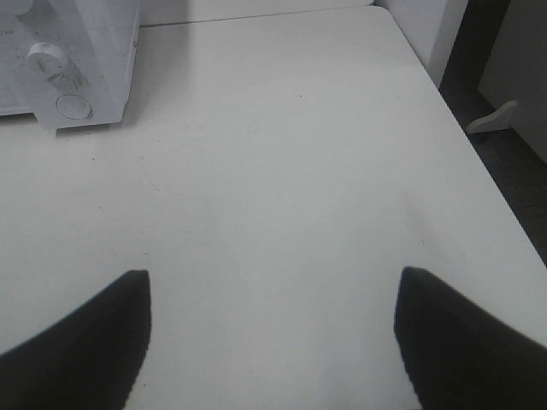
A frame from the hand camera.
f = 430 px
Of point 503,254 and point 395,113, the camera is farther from point 395,113.
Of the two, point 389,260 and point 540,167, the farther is point 540,167.
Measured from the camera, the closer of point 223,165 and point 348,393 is point 348,393.
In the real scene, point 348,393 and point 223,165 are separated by 0.265 m, point to point.
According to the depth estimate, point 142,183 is 0.469 m from the camera.
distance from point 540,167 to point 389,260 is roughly 1.214 m
